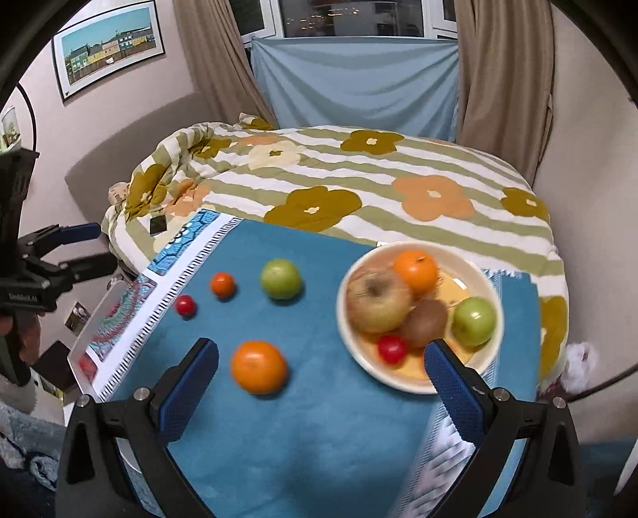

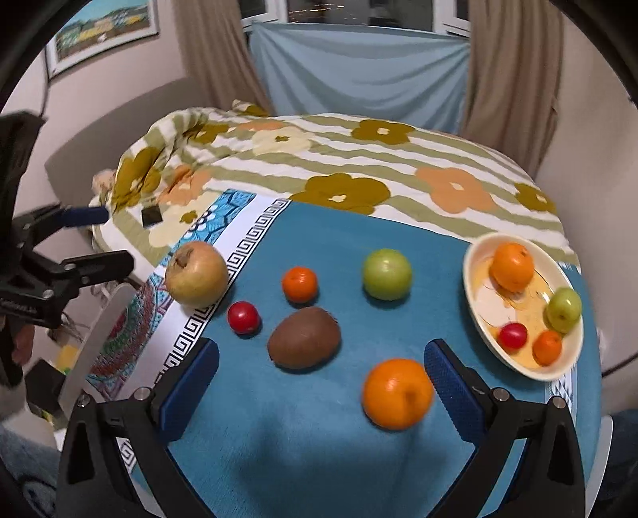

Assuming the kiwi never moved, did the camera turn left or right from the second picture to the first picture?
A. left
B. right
A
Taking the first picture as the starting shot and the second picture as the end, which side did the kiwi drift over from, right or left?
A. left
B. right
B
